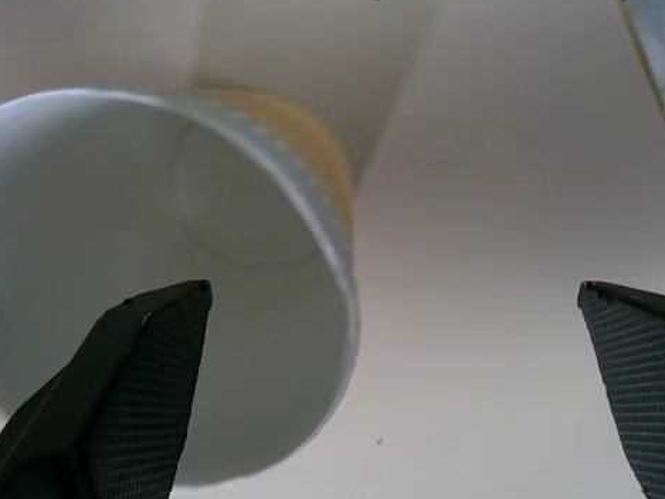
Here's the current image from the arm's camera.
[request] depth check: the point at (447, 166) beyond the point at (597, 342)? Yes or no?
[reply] Yes.
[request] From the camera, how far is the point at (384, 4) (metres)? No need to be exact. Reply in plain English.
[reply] It's about 0.16 m away.
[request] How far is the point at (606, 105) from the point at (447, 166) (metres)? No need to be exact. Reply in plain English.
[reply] Somewhere around 0.05 m.
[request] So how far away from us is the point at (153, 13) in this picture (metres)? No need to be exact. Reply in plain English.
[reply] Roughly 0.17 m.
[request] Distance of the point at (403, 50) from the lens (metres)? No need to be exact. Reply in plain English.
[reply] The point at (403, 50) sits about 0.17 m away.
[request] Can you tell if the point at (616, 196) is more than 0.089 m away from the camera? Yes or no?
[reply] Yes.
